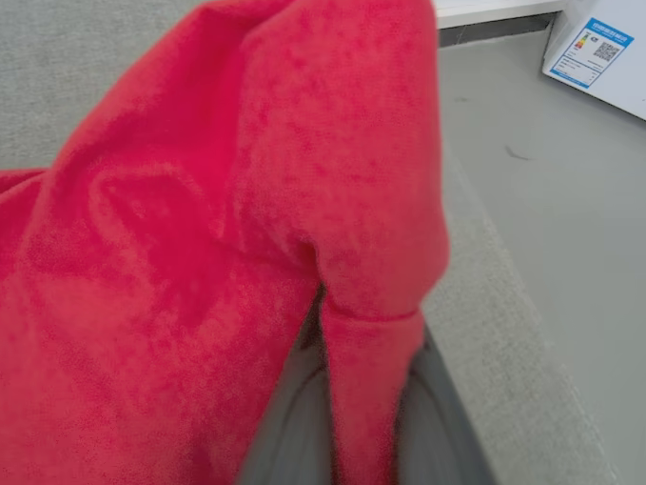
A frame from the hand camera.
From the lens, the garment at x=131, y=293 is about 0.15 metres away.
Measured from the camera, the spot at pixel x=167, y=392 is 0.14 metres away.
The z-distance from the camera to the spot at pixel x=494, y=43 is 0.72 metres.
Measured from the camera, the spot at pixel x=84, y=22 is 0.22 metres away.
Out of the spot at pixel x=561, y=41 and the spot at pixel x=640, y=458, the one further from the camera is the spot at pixel x=561, y=41.
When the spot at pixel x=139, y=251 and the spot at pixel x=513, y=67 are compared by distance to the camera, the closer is the spot at pixel x=139, y=251.
